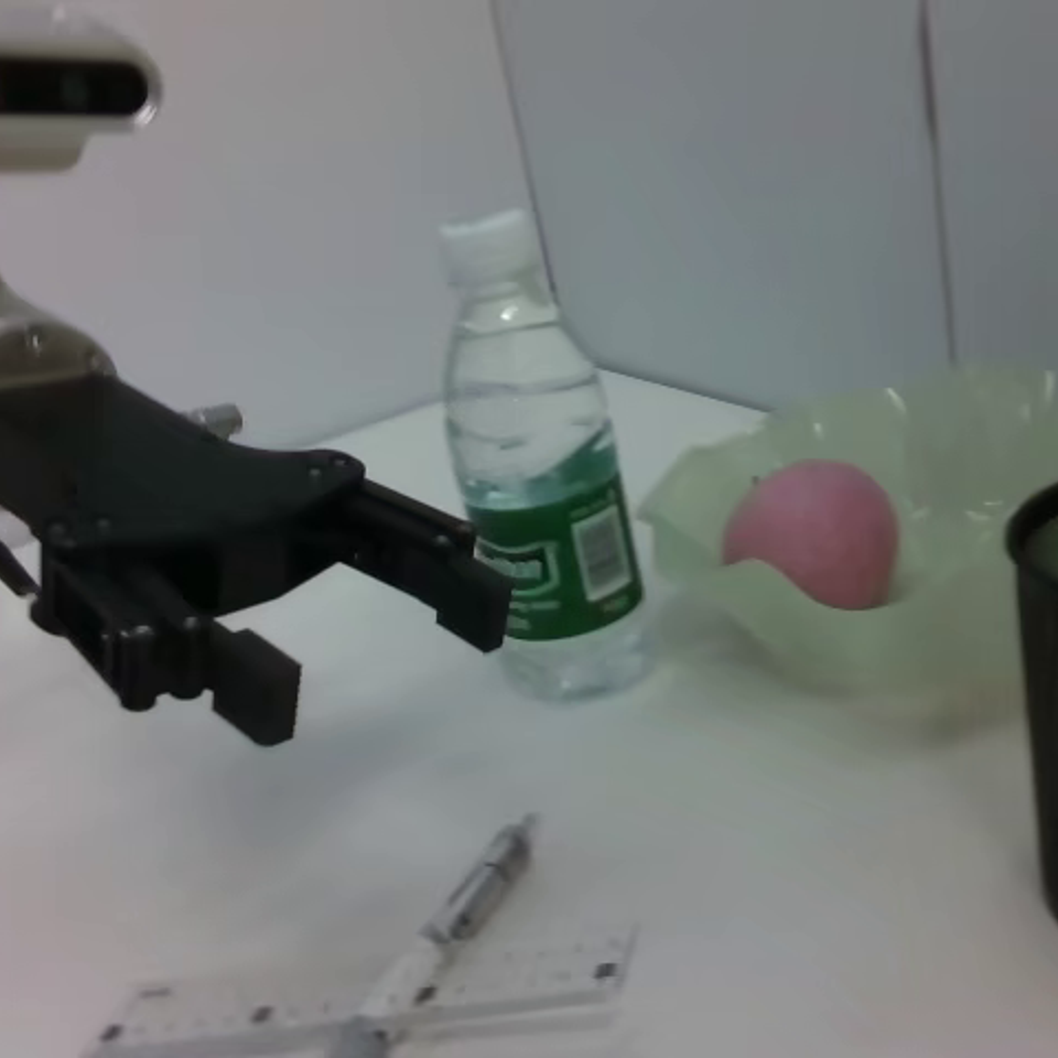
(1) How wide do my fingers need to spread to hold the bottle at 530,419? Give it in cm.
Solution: 5.7 cm
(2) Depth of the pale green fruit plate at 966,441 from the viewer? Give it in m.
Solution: 0.571 m
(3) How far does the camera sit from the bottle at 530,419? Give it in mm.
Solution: 459 mm
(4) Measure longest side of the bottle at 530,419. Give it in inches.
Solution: 7.0 in
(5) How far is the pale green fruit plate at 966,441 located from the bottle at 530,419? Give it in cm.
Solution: 21.1 cm
